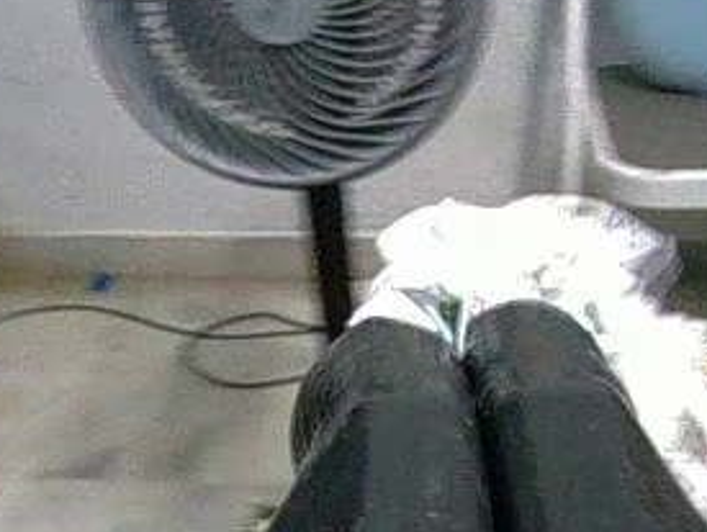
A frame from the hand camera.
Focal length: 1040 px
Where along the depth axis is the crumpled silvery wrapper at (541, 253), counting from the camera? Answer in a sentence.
Along the camera's viewing axis, the crumpled silvery wrapper at (541, 253) is 11 centimeters out.
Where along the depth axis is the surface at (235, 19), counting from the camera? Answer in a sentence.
Along the camera's viewing axis, the surface at (235, 19) is 65 centimeters out.
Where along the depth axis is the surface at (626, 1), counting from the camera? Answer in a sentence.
Along the camera's viewing axis, the surface at (626, 1) is 118 centimeters out.
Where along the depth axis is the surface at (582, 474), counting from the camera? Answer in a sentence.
Along the camera's viewing axis, the surface at (582, 474) is 7 centimeters out.
